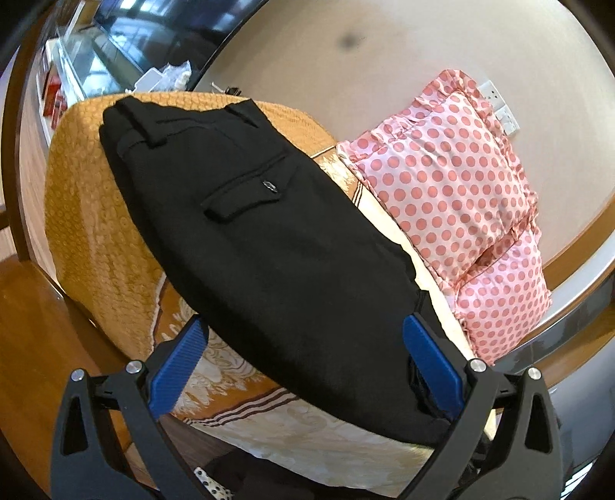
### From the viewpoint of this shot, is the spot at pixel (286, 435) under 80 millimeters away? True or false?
False.

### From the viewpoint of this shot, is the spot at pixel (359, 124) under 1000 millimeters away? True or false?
True.

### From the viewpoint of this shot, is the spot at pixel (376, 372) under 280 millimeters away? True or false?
True.

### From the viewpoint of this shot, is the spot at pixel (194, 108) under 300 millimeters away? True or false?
True.

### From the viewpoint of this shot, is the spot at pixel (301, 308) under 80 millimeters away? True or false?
False.

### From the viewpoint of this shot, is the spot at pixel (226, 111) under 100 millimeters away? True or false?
False.

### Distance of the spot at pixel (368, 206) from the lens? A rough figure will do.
Around 427 millimeters.

